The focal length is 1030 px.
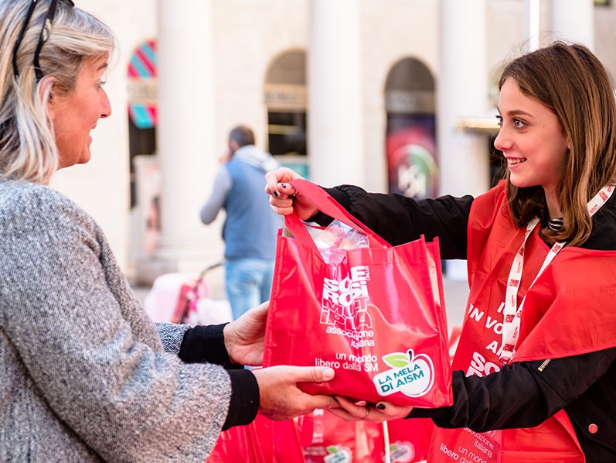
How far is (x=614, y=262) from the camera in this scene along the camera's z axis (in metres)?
2.19

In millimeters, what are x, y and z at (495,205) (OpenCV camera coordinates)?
(468, -65, 2565)

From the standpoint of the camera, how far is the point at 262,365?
218 centimetres

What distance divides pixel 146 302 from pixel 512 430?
6.79 meters

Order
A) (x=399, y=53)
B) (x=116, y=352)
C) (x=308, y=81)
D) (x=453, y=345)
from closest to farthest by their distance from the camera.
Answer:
(x=116, y=352)
(x=453, y=345)
(x=308, y=81)
(x=399, y=53)

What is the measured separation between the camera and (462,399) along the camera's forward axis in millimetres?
2039

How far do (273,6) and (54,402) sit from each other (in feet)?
67.3

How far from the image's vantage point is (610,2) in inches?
1041

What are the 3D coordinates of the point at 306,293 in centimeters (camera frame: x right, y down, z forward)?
(0, 12, 204)

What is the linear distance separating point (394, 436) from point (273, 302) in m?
1.54

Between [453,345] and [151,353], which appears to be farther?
[453,345]

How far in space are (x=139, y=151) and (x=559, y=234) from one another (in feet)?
59.9

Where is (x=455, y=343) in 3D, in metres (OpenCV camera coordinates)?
(0.56, 0.43, 3.91)

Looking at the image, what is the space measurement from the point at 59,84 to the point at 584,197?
1148mm

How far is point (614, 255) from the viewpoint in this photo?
2192 millimetres

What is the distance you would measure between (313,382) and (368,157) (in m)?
21.3

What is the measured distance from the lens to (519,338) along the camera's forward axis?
2228 millimetres

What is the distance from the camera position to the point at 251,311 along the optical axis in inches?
92.2

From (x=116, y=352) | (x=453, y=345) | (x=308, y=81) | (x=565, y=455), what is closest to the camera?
(x=116, y=352)

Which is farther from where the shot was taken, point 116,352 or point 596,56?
point 596,56

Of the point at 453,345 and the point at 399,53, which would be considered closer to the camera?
the point at 453,345

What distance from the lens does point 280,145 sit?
22.0 metres

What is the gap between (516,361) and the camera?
7.13ft
